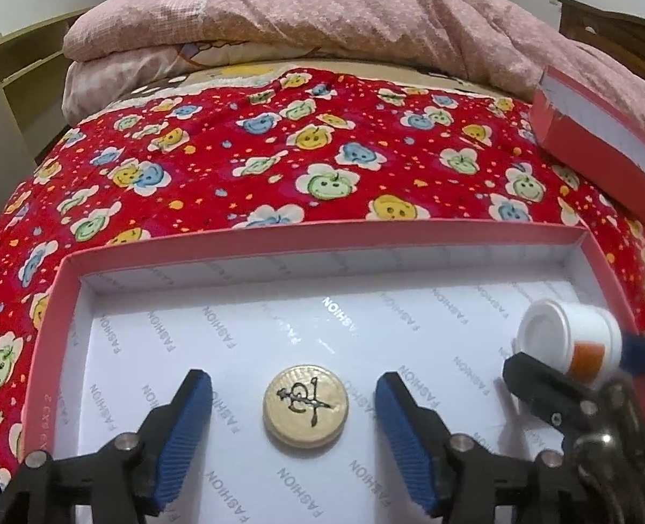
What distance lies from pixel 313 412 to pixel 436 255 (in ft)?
0.292

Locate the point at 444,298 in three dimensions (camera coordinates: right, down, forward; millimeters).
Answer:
(59, 16, 149)

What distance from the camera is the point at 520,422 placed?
115 mm

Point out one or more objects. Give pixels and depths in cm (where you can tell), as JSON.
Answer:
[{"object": "folded pink quilt", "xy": [332, 17], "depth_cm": 44.7}, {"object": "pink-rimmed box", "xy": [327, 237], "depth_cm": 13.3}, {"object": "red box lid", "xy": [617, 140]}, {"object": "bottle", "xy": [569, 339], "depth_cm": 10.0}]

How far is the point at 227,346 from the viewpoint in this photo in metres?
0.128

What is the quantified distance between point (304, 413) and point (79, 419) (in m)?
0.099

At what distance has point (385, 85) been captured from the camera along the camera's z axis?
1.158 feet

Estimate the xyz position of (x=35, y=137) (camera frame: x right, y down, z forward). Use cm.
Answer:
(-134.2, -65.2, 104.6)

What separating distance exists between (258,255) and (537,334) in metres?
0.126

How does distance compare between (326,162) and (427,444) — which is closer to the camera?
(427,444)

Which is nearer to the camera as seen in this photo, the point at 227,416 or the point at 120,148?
the point at 227,416

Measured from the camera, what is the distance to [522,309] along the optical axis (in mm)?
148

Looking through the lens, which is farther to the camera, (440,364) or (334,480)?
(440,364)

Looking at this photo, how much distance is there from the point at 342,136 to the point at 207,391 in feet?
0.697

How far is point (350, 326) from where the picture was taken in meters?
0.137

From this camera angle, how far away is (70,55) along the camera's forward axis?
0.410 m

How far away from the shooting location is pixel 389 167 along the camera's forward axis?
0.225 meters

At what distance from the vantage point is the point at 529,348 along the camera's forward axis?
123 mm
